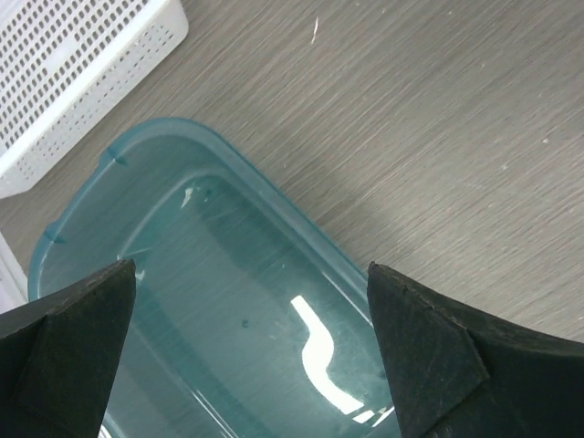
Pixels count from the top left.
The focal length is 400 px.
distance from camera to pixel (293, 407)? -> 37.4cm.
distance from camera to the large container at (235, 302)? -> 38.5cm.
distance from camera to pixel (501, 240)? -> 33.5cm.
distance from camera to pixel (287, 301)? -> 37.4cm.
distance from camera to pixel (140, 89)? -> 40.7cm.
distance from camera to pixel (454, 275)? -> 34.3cm.
